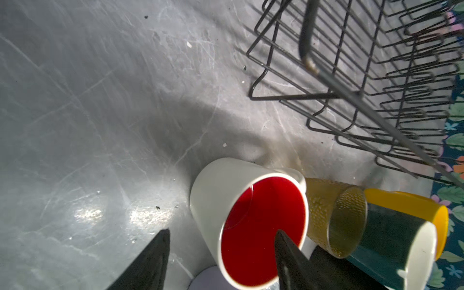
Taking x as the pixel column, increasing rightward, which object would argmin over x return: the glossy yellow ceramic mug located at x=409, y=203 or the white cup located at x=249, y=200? the white cup
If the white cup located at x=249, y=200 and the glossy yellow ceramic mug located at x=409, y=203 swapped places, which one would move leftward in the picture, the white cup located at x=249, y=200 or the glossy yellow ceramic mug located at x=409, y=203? the glossy yellow ceramic mug
